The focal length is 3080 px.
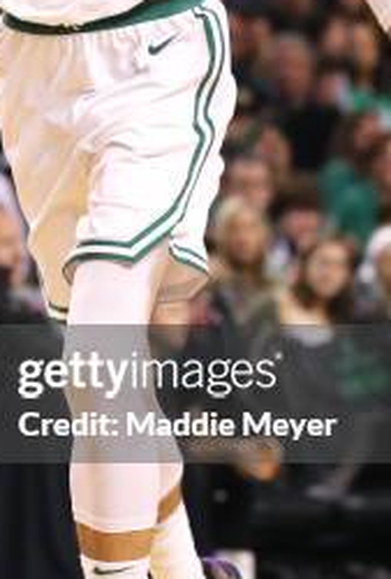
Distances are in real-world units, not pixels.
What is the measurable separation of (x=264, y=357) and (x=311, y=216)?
2168mm

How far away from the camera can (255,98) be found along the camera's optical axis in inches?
578

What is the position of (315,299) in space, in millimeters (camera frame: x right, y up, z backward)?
(466, -40, -11957)

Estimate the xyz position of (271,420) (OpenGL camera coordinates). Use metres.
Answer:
(0.29, -0.49, -11.68)

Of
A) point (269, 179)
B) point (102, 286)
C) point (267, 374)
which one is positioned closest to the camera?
point (102, 286)

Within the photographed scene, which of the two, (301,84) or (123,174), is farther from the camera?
(301,84)

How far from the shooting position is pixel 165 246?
19.7 ft

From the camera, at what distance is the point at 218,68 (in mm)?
6199

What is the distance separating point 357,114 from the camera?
47.0 ft

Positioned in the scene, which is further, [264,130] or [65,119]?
[264,130]

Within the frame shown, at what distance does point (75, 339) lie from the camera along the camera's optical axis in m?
5.95

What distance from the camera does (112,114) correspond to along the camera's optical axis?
19.8ft

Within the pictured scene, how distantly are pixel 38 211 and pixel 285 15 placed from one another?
9.44m

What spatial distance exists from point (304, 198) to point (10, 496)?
3.13 m

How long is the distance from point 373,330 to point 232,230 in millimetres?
716

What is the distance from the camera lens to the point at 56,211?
6.27 metres

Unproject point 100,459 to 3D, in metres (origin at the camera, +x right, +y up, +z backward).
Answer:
(-0.18, -0.33, -5.95)

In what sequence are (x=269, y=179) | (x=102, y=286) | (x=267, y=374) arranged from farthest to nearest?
(x=269, y=179), (x=267, y=374), (x=102, y=286)

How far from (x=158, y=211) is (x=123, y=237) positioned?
0.11 metres

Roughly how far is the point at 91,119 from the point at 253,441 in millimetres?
5342

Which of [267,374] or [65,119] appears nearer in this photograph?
[65,119]

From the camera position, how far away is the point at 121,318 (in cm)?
594

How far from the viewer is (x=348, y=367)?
1182 cm
